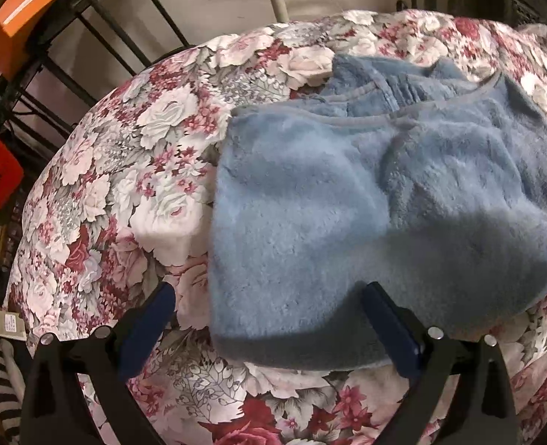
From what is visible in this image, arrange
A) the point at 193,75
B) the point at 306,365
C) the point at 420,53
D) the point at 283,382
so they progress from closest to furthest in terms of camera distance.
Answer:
the point at 306,365
the point at 283,382
the point at 420,53
the point at 193,75

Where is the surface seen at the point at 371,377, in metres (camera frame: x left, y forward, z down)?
(-0.067, 0.118, 0.105)

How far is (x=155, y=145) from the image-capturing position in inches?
9.95

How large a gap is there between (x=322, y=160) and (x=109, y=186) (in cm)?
27.7

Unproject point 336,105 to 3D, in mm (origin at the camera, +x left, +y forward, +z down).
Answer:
(-52, 164, -95)

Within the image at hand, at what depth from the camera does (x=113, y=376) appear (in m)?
0.043

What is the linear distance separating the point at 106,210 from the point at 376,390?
339 millimetres

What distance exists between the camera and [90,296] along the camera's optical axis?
0.211m

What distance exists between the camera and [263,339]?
0.119 meters

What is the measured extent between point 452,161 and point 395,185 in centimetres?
5.0

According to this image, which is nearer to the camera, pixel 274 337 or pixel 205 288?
pixel 274 337

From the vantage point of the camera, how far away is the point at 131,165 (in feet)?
0.827

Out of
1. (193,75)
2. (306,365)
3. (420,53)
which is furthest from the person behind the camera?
(193,75)

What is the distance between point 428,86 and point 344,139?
0.336ft

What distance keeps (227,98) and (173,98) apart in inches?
3.66

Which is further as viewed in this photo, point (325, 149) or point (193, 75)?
point (193, 75)

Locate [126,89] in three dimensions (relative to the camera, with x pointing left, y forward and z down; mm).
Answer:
(251, 284, -229)

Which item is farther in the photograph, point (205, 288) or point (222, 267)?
point (205, 288)

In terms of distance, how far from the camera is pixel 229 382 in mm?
146

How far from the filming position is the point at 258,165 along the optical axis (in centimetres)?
14.5

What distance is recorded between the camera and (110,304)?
201mm

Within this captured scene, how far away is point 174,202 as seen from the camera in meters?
0.216

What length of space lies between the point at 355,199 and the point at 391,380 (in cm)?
12.7
